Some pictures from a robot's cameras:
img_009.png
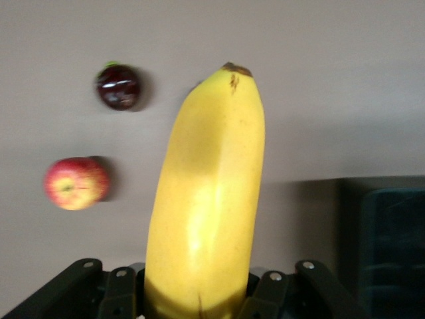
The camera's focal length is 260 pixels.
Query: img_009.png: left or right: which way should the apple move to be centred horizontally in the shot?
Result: right
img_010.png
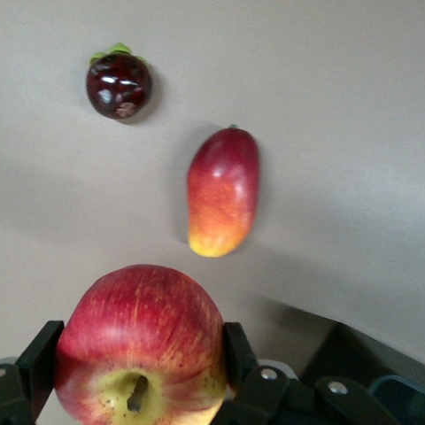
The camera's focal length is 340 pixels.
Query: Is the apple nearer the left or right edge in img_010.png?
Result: left
